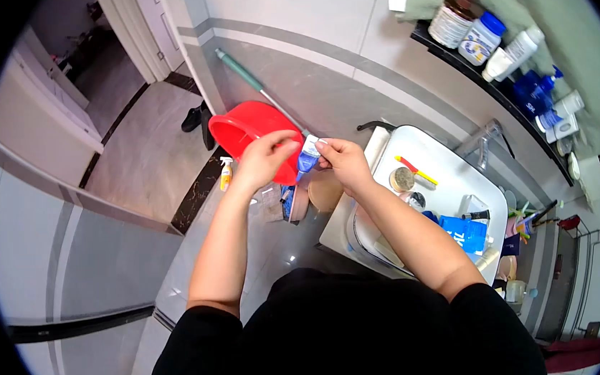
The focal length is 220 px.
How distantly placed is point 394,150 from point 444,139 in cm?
19.3

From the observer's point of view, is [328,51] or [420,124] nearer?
[328,51]

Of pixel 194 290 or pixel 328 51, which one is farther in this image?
pixel 328 51

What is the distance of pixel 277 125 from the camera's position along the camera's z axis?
3.715 feet

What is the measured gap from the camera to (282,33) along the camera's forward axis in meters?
0.582

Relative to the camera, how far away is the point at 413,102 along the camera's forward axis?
573 millimetres

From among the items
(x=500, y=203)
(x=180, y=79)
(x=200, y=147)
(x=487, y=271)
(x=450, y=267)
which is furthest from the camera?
(x=180, y=79)

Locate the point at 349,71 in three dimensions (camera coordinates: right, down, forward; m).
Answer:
(0.148, -0.359, 0.605)

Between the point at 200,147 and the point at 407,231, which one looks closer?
the point at 407,231

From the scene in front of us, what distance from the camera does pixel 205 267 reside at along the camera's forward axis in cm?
30.1

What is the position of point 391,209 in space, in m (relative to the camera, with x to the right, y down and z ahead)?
(0.140, 0.033, 0.319)

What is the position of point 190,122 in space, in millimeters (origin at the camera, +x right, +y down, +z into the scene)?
(-838, -497, 1489)

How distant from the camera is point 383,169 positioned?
61.4cm

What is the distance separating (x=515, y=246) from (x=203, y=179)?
1.703 m

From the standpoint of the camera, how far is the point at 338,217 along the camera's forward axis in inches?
23.91

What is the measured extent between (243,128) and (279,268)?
876mm

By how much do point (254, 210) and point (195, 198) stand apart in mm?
444

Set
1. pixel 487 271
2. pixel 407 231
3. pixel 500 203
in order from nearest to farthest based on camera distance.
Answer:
pixel 407 231, pixel 487 271, pixel 500 203

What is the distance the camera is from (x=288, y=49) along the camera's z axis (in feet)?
2.093

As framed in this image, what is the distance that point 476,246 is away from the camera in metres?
0.452

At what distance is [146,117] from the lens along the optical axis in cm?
165.9

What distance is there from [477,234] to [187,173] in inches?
67.14

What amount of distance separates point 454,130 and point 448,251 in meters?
0.490
